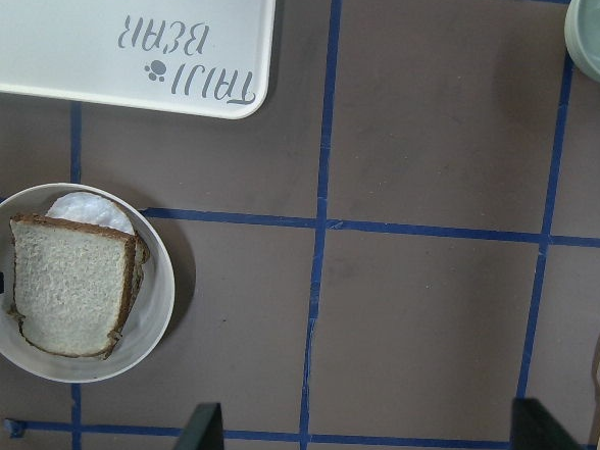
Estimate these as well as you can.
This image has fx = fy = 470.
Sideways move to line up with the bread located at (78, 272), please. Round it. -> left by 25 centimetres
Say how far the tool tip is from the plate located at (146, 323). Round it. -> about 40 centimetres
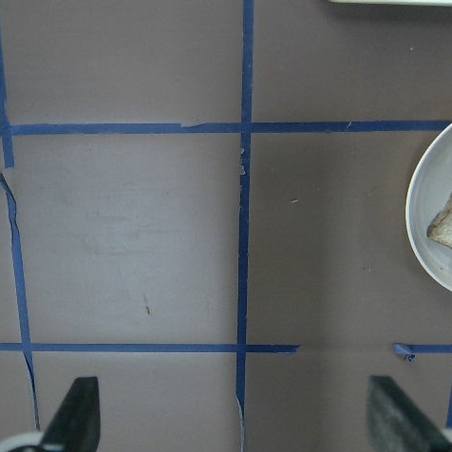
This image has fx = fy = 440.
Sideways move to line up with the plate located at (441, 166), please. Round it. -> right by 23 centimetres
